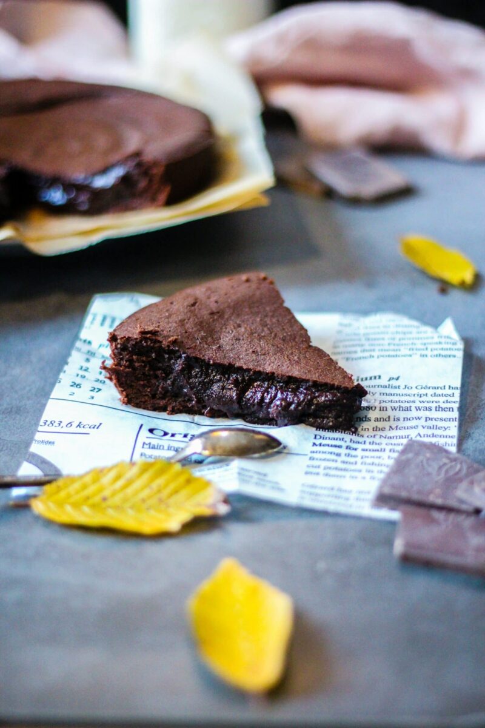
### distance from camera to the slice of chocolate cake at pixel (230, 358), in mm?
448 millimetres

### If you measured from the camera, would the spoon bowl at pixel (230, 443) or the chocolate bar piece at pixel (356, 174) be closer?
the spoon bowl

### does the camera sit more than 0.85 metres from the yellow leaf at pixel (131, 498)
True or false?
false

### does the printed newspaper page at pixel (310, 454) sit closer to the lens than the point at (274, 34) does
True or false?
true

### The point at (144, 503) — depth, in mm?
395 millimetres

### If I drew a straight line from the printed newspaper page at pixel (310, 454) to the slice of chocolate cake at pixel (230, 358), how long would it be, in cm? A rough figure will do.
5 centimetres

